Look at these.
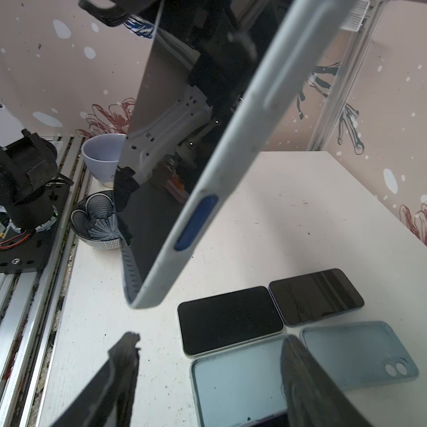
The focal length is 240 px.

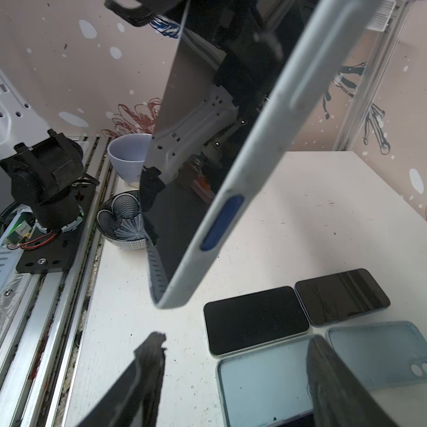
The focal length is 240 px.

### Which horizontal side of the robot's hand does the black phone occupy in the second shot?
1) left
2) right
2)

